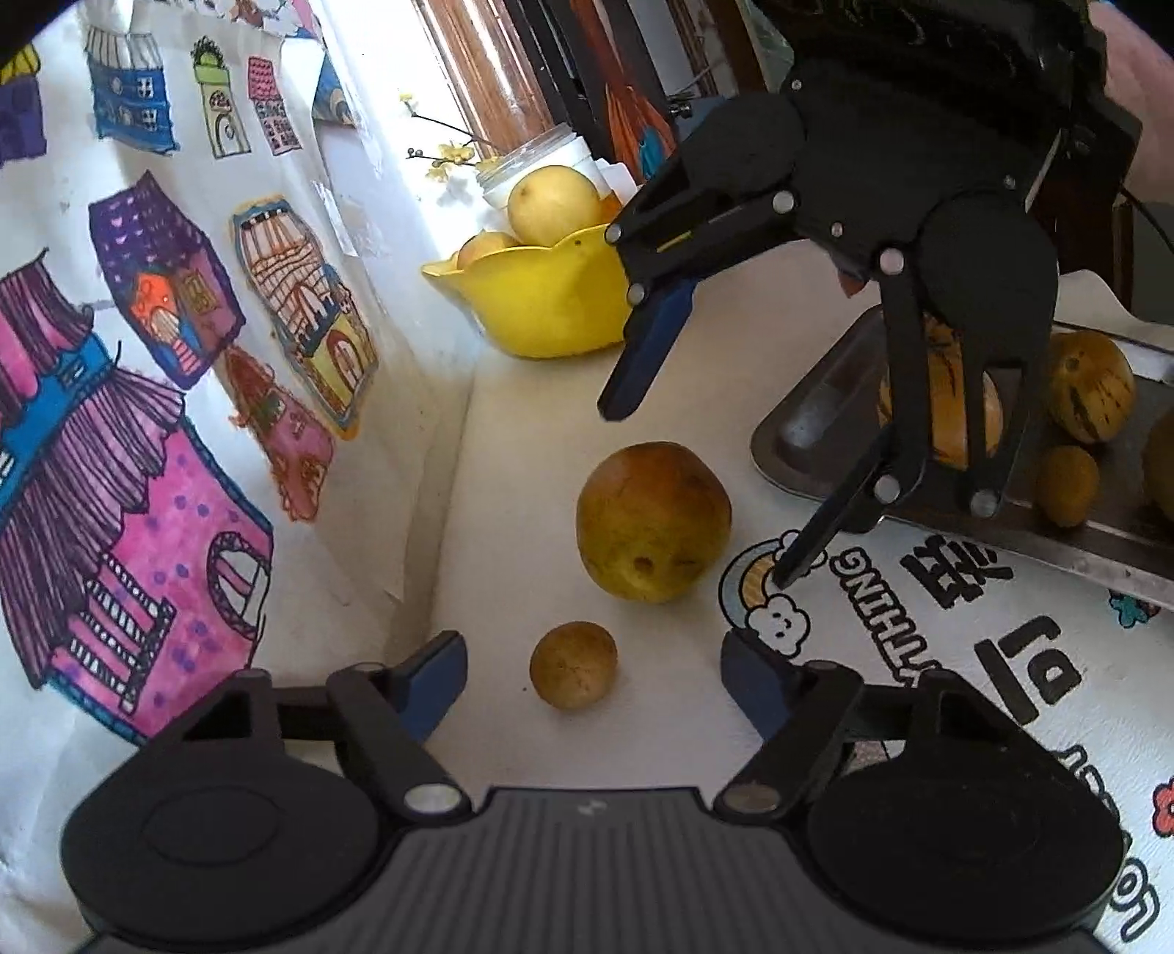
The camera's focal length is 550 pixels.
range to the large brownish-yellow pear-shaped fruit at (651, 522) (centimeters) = 15.9
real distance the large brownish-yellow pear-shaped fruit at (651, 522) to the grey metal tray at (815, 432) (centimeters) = 11.5
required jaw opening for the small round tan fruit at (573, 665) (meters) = 0.027
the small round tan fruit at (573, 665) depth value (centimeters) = 15.7
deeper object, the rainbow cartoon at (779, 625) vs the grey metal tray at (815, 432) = grey metal tray
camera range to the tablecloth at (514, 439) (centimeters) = 32.2
